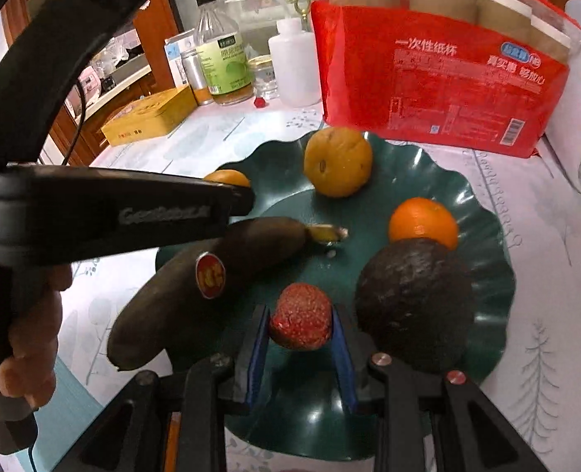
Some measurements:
Is point (435, 190) set back farther from the camera than point (375, 337)? Reply YES or NO.
Answer: YES
Please verify whether the lens is less than 4.1 cm from point (270, 416). Reply YES or NO.
Answer: NO
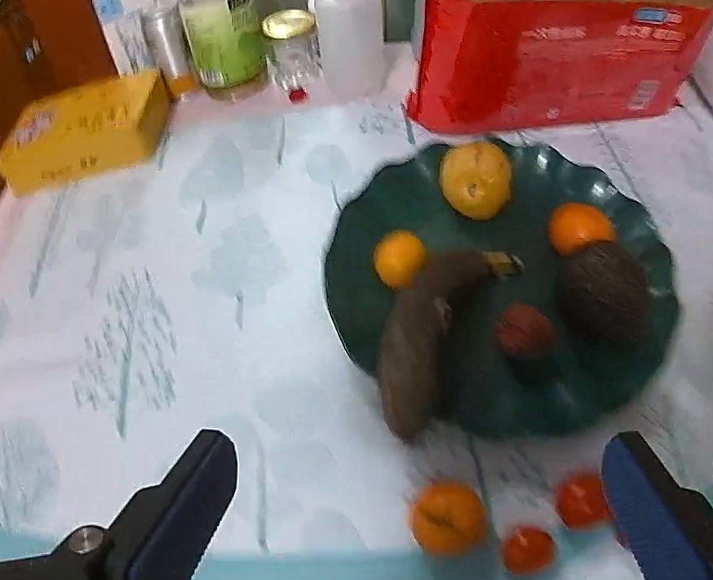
Is point (181, 42) set back farther from the camera than point (622, 443)? Reply YES or NO.
Answer: YES
Please verify whether the lens is less than 10 cm from point (301, 474). Reply YES or NO.
Answer: NO
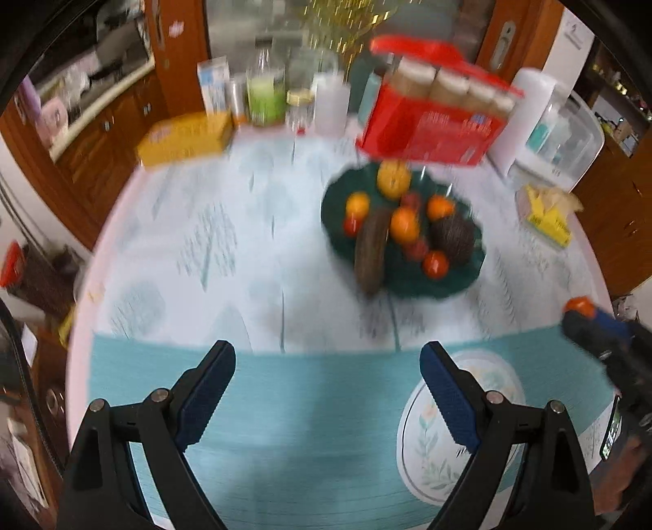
Is point (458, 427) set back farther from the camera than point (494, 326)? Reply YES or NO.
Answer: NO
Please verify whether the lens is less than 20 cm from point (449, 89). Reply YES or NO.
Answer: NO
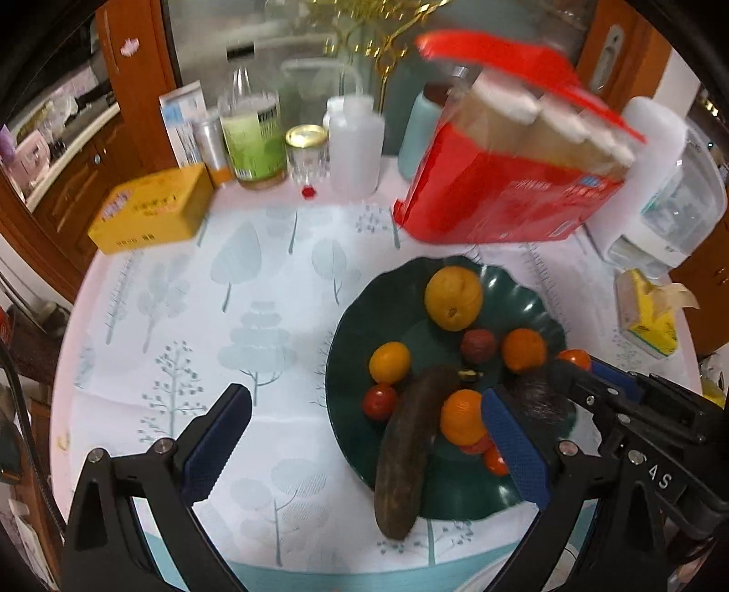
Is point (587, 342) set back farther from the camera than point (427, 512)? Reply YES or NO.
Answer: YES
Please verify whether the lens is less than 40 cm from point (413, 532). Reply YES or NO.
Answer: YES
